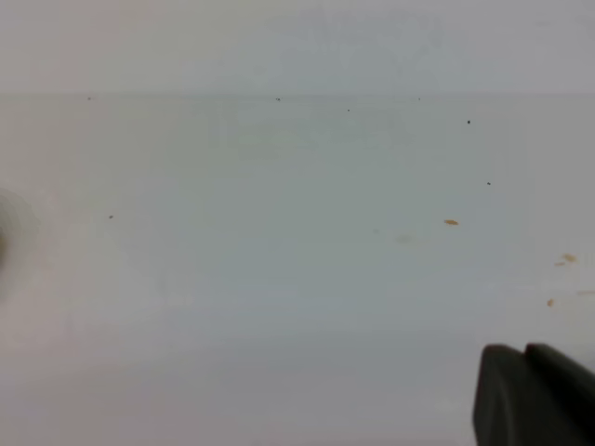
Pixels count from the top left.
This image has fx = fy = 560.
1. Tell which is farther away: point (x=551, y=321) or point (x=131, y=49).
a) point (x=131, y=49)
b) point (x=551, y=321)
a) point (x=131, y=49)
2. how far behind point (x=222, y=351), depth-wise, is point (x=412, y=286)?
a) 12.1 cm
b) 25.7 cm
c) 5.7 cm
c) 5.7 cm
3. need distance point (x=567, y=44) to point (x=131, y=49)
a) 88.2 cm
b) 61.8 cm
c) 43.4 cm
c) 43.4 cm
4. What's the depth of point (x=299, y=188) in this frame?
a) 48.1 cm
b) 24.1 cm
a) 48.1 cm
